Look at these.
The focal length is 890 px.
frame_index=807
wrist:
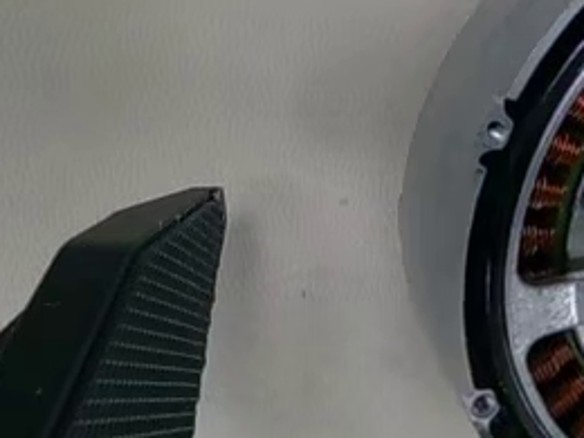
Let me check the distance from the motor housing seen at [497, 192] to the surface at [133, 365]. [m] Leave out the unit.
0.053
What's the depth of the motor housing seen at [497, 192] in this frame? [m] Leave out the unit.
0.107
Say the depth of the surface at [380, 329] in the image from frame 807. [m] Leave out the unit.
0.134
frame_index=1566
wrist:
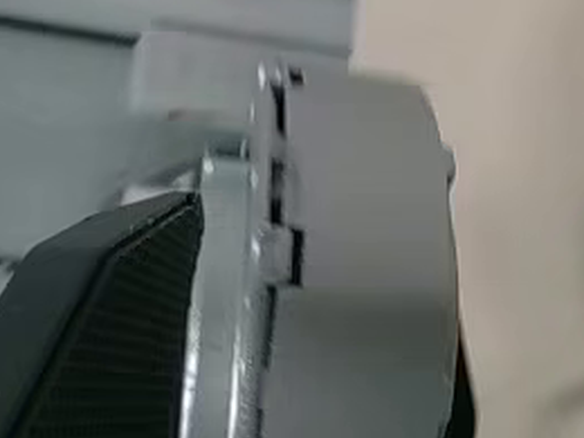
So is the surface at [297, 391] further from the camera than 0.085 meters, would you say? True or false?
true
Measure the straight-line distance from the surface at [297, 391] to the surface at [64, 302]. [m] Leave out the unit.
0.041
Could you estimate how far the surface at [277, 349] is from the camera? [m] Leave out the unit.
0.104
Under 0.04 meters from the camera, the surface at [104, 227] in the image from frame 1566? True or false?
false
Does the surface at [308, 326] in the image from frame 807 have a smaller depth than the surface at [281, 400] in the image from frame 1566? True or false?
false
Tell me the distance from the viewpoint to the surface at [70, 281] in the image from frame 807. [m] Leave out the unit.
0.074
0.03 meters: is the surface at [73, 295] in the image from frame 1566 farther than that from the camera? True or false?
true
